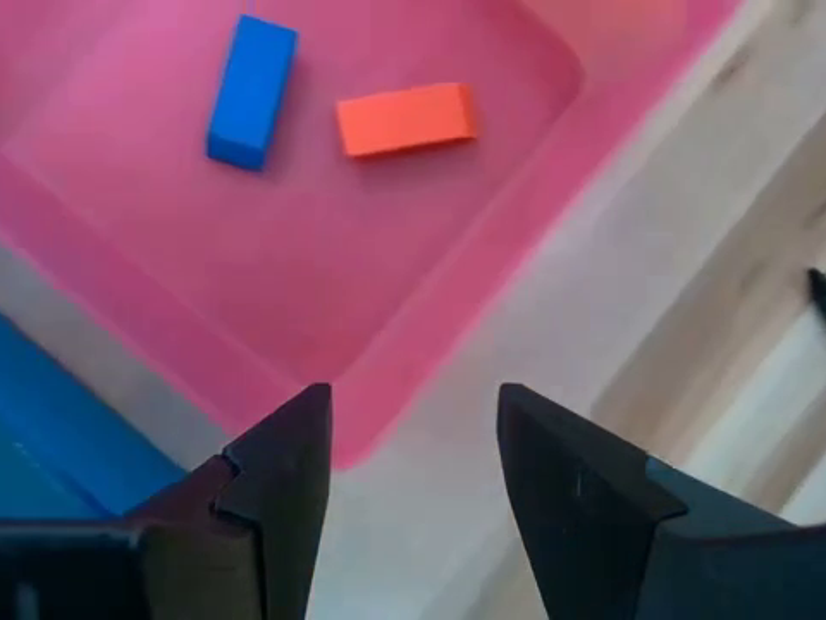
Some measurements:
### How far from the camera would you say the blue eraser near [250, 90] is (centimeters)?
18.9 centimeters.

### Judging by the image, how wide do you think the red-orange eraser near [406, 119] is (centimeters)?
2.1 centimeters.

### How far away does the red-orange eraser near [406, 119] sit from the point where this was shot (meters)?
0.194 meters.

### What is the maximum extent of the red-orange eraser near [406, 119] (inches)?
1.9 inches.

